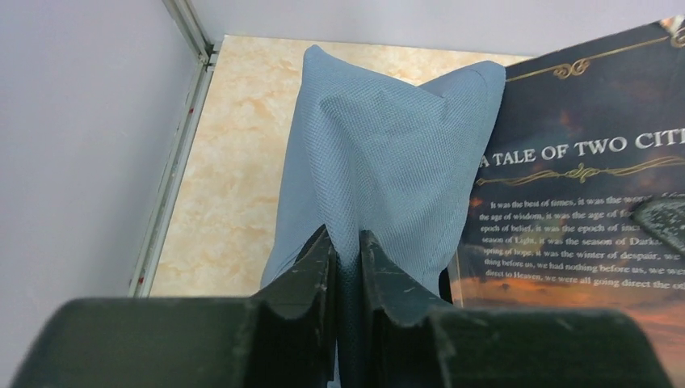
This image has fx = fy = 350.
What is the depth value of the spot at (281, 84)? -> That's 62.2 centimetres.
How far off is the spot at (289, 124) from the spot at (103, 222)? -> I get 30.6 centimetres.
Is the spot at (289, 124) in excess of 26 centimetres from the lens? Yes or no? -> Yes
